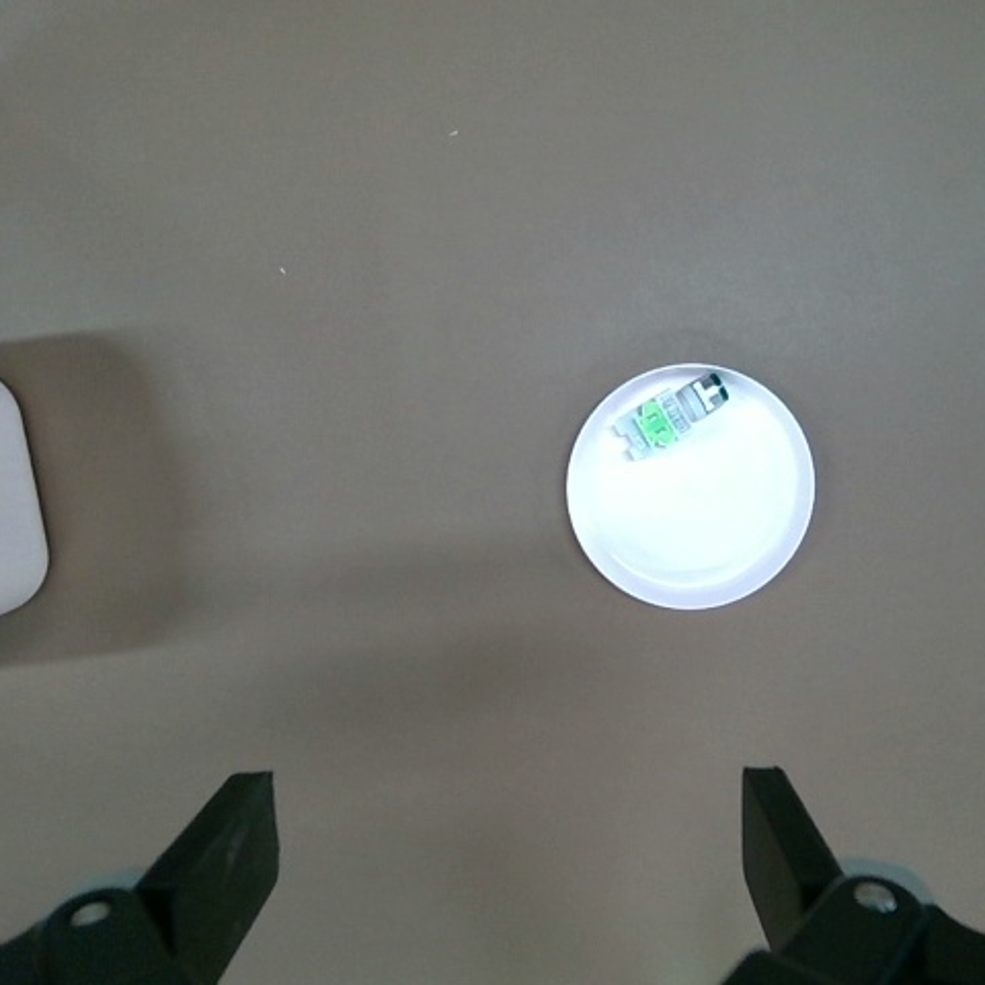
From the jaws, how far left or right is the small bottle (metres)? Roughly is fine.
0.09 metres right

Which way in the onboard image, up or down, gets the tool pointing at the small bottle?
Up

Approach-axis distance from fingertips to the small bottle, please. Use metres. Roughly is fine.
0.42 metres

